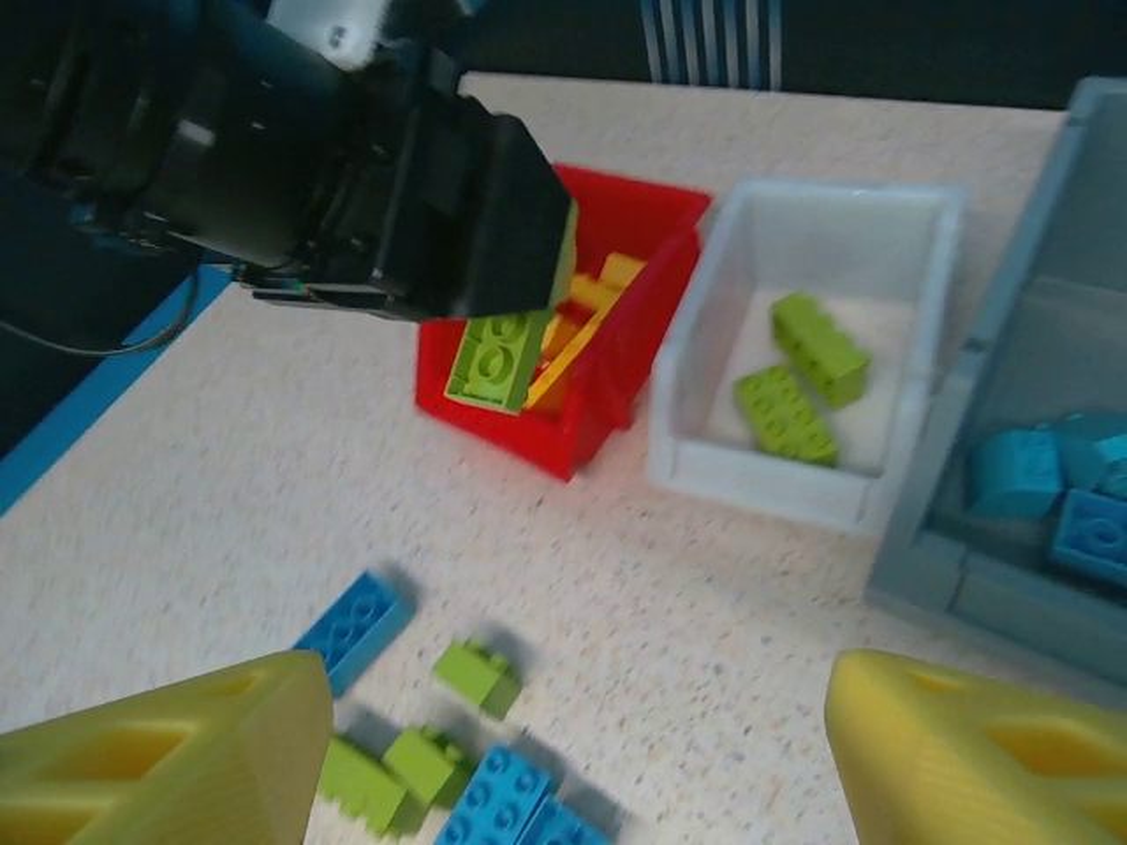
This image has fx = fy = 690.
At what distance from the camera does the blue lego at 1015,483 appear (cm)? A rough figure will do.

30 centimetres.

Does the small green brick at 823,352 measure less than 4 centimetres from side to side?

Yes.

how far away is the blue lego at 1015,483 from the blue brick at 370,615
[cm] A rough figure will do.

32 centimetres.

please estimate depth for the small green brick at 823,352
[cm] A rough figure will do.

37 centimetres.

